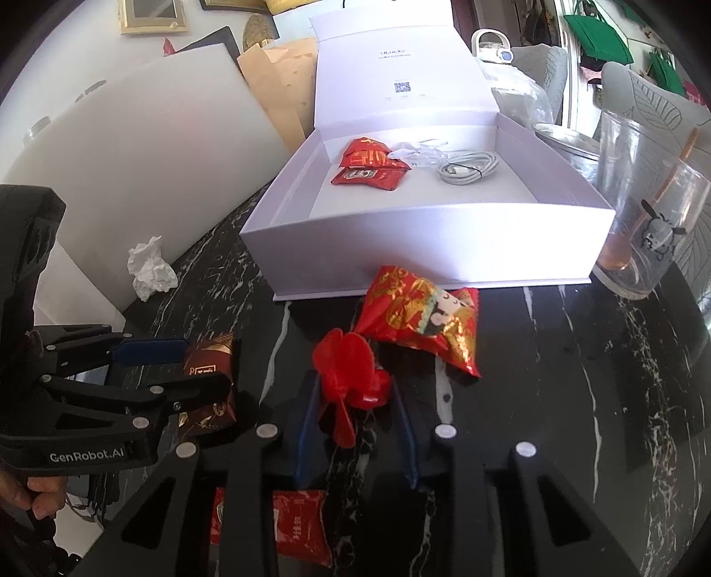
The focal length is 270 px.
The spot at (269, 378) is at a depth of 15.1 centimetres.
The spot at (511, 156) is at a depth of 22.6 centimetres.
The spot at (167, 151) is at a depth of 22.0 centimetres.
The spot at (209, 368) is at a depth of 15.1 centimetres.
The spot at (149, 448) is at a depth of 7.2 centimetres.
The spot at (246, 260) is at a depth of 23.1 centimetres.
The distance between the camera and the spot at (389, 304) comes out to 12.0 centimetres.
